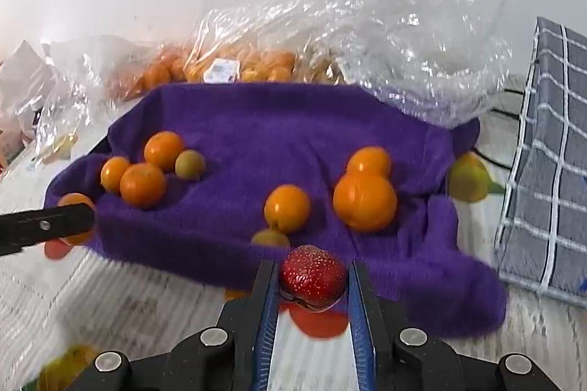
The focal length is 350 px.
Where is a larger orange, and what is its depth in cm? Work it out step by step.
Pixel: (364, 199)
Edges: (332, 202), (397, 202)
Size in pixels = 397 - 332 = 65 px
Actual size ≈ 4.3 cm
Depth = focal length × actual size / size in pixels = 350 × 4.3 / 65 = 23.2 cm
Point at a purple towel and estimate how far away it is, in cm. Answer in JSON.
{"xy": [260, 138], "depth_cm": 34.3}
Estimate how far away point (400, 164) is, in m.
0.290
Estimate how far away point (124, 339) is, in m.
0.193
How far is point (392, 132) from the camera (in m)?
0.317
